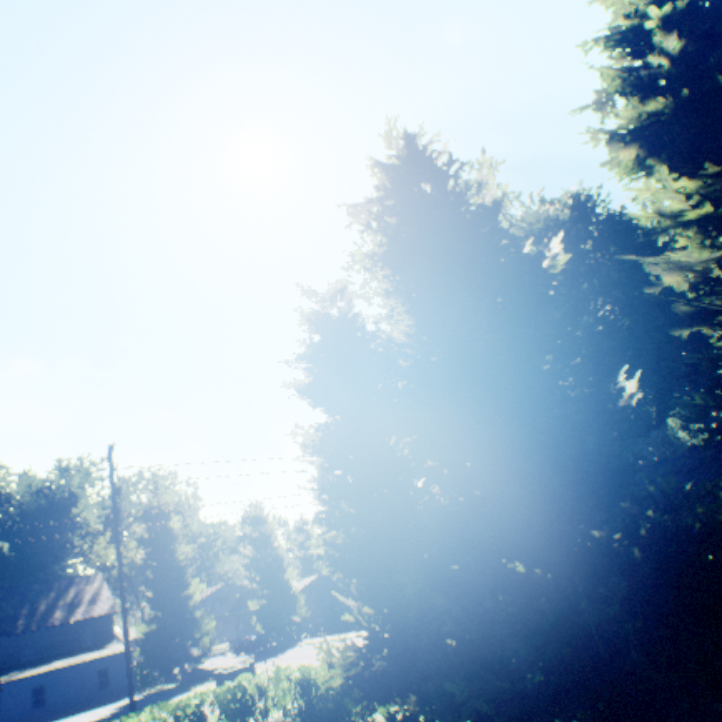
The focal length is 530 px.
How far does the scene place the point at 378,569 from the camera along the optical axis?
41.6 feet

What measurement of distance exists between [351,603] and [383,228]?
9268mm

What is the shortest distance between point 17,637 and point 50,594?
19.1 feet

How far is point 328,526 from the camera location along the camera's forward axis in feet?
43.6

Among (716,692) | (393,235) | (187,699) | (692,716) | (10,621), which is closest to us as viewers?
(692,716)

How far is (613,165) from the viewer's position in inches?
391

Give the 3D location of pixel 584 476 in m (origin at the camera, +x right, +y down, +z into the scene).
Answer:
(3.70, 1.95, 9.62)

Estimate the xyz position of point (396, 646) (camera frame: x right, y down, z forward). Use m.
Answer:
(0.67, 6.01, 11.47)

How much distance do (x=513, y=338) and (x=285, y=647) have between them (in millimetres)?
52233

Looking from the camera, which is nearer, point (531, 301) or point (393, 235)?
point (531, 301)

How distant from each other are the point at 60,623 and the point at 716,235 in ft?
185

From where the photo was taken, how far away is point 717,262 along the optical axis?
877 centimetres

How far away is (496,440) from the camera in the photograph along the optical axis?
1049 cm

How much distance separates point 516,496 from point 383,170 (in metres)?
8.64

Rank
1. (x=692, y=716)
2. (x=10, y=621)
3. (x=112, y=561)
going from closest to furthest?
(x=692, y=716)
(x=10, y=621)
(x=112, y=561)

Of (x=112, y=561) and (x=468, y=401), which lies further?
(x=112, y=561)

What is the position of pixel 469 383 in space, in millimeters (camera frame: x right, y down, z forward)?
(2020, 425, 10665)

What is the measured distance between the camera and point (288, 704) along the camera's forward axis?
70.5 ft

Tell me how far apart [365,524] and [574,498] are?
16.1 ft

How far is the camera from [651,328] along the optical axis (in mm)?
31513

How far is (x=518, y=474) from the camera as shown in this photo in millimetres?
10863

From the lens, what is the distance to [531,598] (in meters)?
10.3
